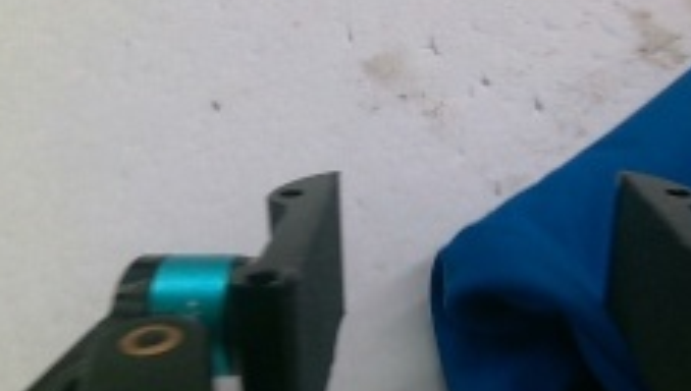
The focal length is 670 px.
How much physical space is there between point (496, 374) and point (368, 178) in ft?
0.189

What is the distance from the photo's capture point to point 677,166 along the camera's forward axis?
0.445 ft

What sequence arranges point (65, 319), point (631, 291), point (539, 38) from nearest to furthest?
point (631, 291), point (65, 319), point (539, 38)

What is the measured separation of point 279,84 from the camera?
0.158 meters

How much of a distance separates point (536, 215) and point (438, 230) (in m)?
0.024

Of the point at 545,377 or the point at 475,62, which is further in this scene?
the point at 475,62

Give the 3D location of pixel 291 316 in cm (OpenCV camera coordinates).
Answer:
(-0.6, 1.3, 7.4)

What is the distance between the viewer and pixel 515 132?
153 mm

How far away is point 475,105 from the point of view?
0.157 metres

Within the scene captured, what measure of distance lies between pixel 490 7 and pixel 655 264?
0.109 m

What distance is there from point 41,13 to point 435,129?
0.323 ft

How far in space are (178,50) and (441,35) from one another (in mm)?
64

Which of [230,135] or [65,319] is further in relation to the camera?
[230,135]

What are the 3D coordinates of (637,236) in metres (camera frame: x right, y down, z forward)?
(0.042, 0.006, 0.092)

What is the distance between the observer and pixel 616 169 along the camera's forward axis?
0.423 ft

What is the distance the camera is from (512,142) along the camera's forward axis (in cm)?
15.1

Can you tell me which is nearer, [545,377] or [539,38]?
[545,377]

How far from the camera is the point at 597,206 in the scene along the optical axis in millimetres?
122

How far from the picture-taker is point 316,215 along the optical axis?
0.292ft

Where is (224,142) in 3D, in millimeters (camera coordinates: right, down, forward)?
(-26, -11, 148)

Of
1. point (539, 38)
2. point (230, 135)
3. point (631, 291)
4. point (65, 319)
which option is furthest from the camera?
point (539, 38)

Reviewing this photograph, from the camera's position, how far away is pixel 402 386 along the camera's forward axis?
0.389 feet

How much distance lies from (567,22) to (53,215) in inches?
5.22
